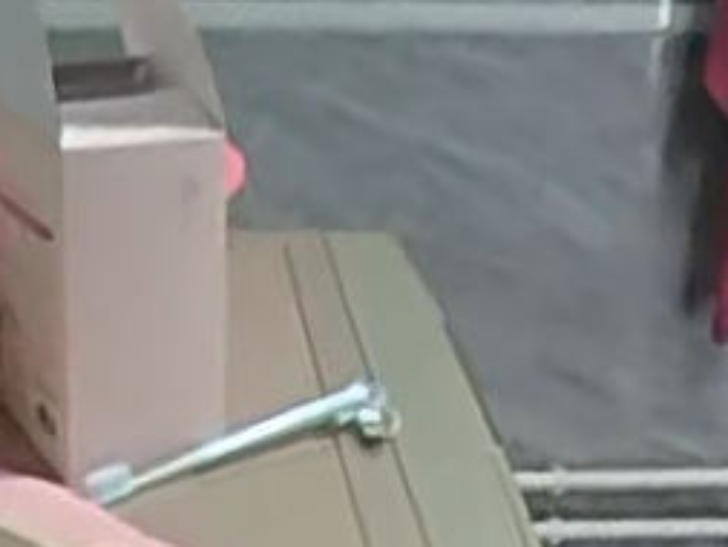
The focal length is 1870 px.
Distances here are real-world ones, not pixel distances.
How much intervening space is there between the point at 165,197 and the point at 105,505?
161 millimetres

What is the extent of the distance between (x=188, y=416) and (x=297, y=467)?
0.068 metres

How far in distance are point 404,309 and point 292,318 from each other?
0.102m

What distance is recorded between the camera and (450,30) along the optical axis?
2194mm

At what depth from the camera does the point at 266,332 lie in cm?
146.6

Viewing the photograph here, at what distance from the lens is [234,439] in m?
1.021

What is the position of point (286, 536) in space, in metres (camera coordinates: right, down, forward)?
(-0.042, 0.142, 1.005)

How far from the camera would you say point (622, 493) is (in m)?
2.466

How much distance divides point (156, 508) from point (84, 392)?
0.235 ft

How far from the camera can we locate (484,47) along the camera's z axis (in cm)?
223.8

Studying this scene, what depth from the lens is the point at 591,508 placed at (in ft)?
8.065

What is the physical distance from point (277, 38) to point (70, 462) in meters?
1.076

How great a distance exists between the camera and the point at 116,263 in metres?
0.935

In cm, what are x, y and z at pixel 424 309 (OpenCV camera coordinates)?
(4.9, 2.9, 152.6)

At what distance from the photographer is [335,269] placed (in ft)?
4.791

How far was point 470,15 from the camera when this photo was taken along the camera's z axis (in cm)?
219.0

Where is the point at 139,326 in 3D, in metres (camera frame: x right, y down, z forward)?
(-0.116, 0.028, 0.966)

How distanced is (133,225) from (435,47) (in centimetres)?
128.5
